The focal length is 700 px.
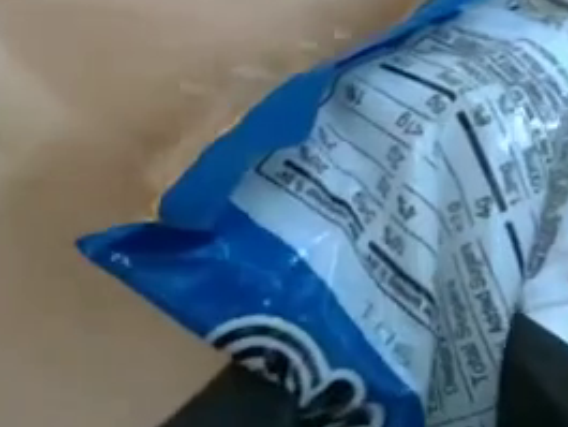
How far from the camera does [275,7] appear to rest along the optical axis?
115 mm

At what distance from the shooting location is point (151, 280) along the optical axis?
0.268ft

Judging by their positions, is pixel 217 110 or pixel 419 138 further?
pixel 217 110

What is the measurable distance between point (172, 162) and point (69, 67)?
0.021 metres

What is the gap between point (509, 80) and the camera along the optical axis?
0.313 feet

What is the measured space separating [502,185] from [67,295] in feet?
0.232

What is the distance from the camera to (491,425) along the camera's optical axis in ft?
0.277

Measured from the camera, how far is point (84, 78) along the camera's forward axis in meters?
0.110

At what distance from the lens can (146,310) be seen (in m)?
0.119

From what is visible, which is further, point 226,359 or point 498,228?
point 226,359

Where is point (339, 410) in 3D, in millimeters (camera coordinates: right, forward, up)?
(7, 84, -24)

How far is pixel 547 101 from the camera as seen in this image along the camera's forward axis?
9.7 centimetres

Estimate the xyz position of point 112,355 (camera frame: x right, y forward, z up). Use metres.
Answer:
(-0.029, 0.119, -0.024)

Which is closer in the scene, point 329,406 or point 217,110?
point 329,406

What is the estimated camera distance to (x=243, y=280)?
3.23 inches
